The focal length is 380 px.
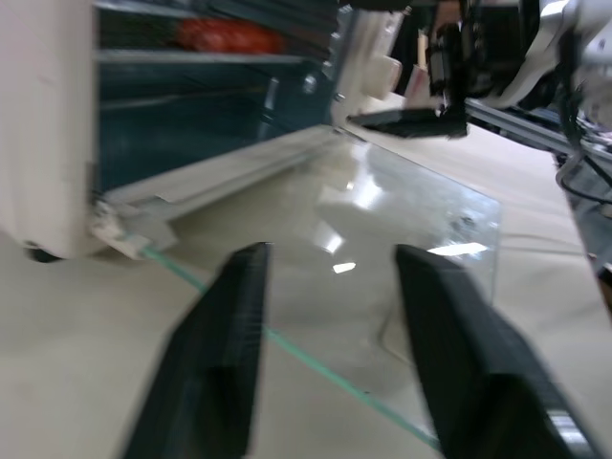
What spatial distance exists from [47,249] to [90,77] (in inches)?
3.27

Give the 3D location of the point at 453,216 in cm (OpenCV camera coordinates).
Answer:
(13.6, -1.4, 34.5)

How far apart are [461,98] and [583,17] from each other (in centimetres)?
8.1

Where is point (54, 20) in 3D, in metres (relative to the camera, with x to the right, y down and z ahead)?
(-0.074, -0.063, 0.110)

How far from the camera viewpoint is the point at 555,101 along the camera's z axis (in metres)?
0.26

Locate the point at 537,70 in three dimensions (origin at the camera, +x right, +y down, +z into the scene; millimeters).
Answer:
(153, -107, 245)

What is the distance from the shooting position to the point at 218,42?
0.28 metres

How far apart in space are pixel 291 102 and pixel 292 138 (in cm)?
11.1

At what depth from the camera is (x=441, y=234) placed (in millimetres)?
310

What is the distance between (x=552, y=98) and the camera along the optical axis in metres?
0.26

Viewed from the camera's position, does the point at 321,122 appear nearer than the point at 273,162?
No

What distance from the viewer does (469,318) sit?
0.221ft

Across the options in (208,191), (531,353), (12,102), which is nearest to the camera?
(531,353)

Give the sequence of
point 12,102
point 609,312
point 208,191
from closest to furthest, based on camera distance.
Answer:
point 12,102 < point 208,191 < point 609,312

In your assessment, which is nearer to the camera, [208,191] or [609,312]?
[208,191]

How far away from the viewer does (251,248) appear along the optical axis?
0.315 ft

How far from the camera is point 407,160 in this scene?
0.44 metres

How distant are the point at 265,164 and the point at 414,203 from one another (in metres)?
0.17

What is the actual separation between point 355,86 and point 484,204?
0.593 ft

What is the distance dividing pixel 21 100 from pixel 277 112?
28.3cm

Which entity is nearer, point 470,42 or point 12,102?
point 12,102

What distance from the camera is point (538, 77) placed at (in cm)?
25.0

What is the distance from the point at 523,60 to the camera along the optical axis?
24.2 cm
